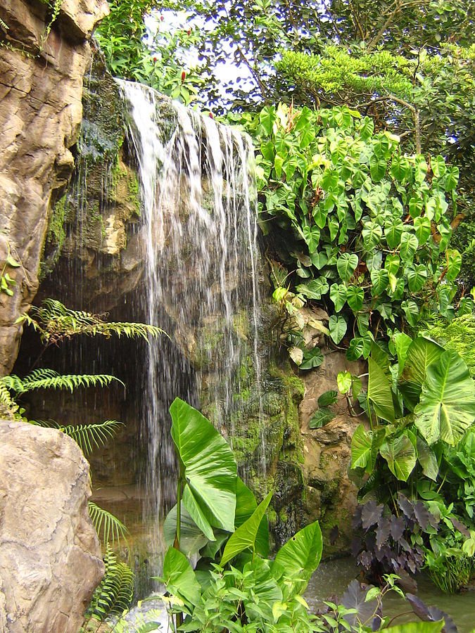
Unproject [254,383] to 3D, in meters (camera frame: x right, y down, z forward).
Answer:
(0.15, 0.62, 5.20)

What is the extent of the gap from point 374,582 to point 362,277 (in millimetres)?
2998

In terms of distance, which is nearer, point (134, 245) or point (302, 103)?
point (134, 245)

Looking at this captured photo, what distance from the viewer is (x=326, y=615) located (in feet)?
8.86

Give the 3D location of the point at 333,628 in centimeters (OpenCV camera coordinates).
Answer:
(49, 159, 290)

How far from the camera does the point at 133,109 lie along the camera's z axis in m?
4.61

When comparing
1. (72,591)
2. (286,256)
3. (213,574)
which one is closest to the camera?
(72,591)

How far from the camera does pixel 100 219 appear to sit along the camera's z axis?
438 centimetres

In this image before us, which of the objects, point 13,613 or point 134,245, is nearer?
point 13,613

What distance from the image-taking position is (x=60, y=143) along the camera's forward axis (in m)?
3.76

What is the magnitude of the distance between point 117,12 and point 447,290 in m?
4.61

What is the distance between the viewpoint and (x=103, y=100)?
4371 millimetres

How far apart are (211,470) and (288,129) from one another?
13.3 feet

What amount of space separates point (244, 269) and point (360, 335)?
144cm

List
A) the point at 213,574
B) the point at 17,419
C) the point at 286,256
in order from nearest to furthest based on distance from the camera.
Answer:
the point at 213,574
the point at 17,419
the point at 286,256

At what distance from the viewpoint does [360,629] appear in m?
2.53

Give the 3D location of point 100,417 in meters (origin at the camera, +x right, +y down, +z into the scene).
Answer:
(-1.46, 1.08, 6.05)

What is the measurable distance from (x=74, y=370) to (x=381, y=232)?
342 cm

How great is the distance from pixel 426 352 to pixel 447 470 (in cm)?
98

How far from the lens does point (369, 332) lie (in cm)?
576

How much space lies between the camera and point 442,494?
4.40m

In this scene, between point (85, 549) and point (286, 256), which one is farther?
point (286, 256)

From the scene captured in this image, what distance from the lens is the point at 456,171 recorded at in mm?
6453
